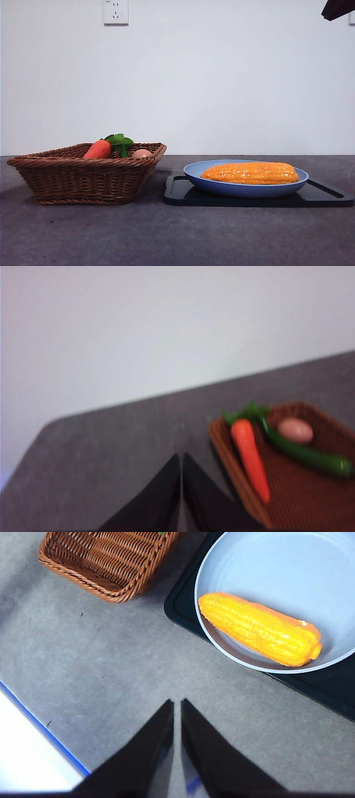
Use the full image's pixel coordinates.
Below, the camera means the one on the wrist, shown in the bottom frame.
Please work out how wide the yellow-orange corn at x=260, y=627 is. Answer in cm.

Best guess: 4.6 centimeters.

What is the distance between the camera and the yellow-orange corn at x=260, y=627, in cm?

Roughly 30.1 centimeters from the viewpoint.

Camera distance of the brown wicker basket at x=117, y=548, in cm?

The depth is 45.7 centimeters.

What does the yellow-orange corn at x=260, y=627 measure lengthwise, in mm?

133 millimeters end to end.

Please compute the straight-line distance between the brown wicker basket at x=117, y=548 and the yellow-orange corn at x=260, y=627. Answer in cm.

Just about 26.1 centimeters.

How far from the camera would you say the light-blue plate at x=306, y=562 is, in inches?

13.8 inches.

